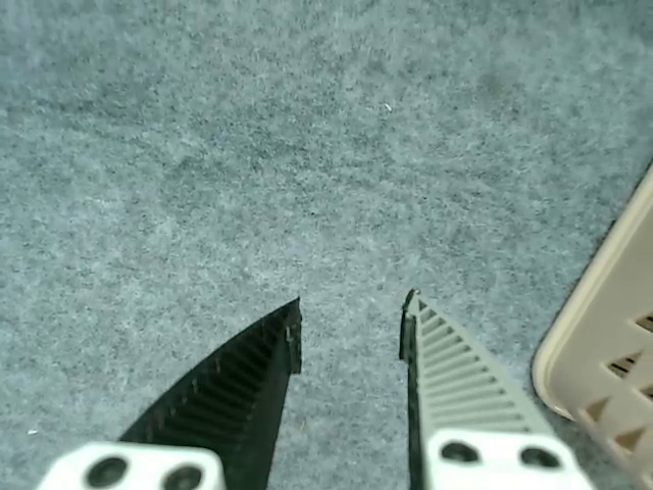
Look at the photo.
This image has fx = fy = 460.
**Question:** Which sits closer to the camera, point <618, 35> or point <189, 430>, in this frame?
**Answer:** point <189, 430>

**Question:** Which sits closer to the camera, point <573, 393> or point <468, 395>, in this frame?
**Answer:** point <468, 395>

